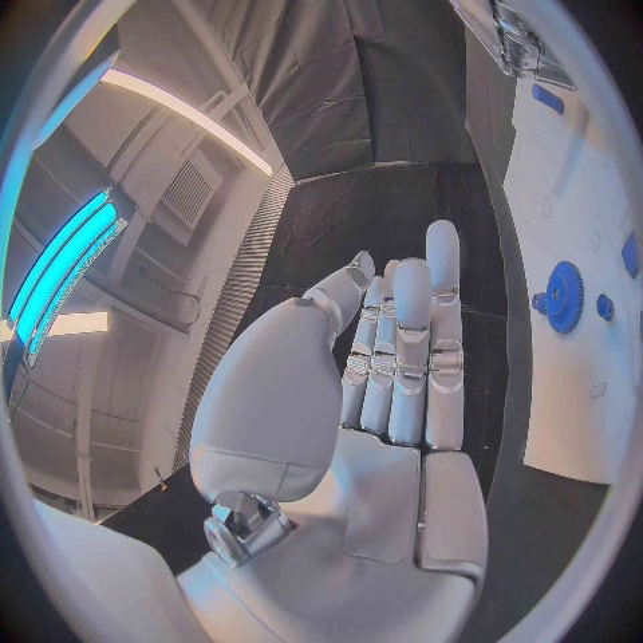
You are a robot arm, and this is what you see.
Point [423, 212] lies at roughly 82 cm from the camera.
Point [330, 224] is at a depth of 105 cm.
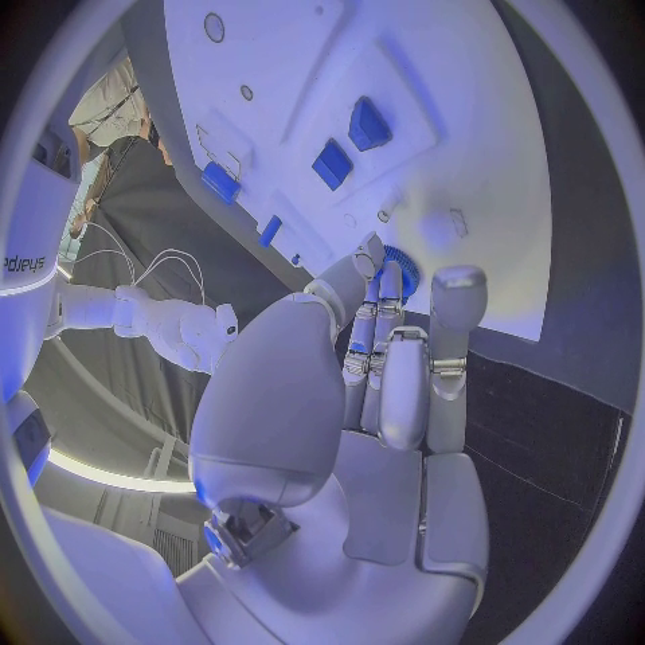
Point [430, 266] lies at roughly 15 cm from the camera.
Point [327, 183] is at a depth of 11 cm.
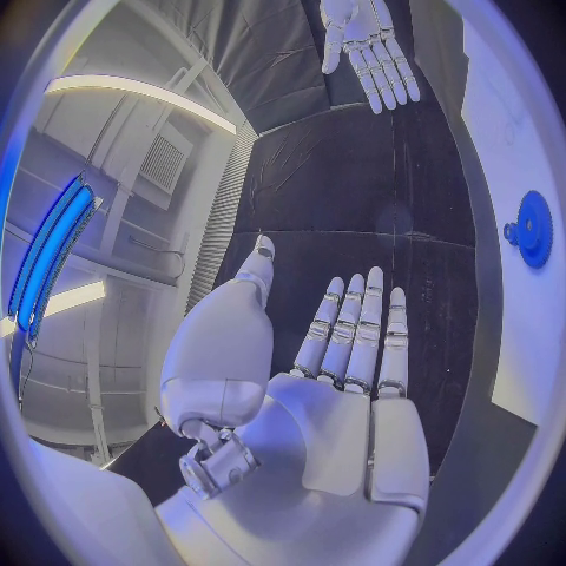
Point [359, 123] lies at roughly 75 cm from the camera.
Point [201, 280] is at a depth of 135 cm.
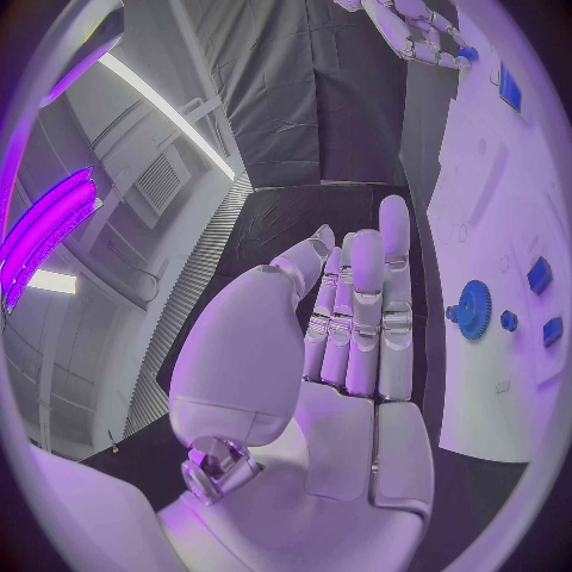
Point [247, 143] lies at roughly 112 cm from the camera.
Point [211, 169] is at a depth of 188 cm.
